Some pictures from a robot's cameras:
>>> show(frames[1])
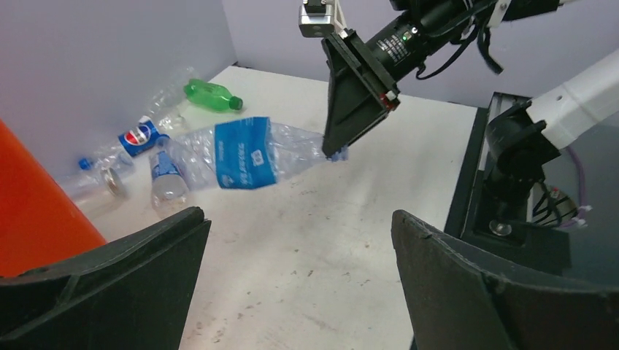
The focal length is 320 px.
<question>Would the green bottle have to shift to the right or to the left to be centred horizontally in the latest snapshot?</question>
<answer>Right</answer>
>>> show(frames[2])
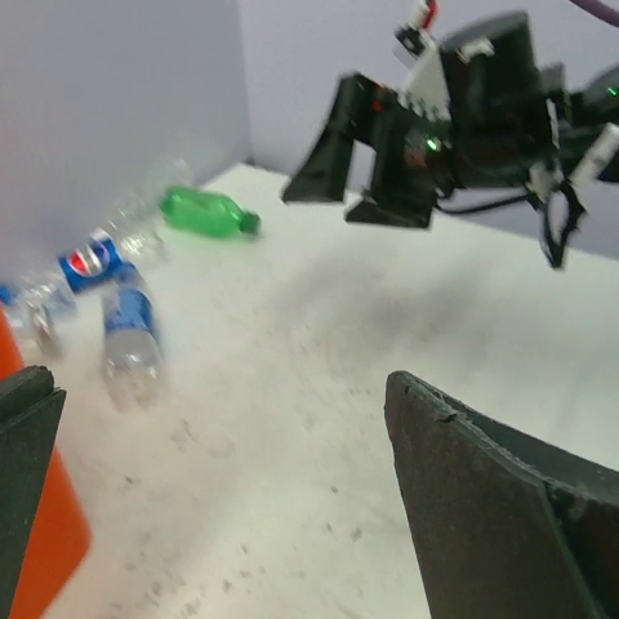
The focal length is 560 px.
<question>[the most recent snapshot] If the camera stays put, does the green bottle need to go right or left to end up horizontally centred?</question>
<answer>Right</answer>
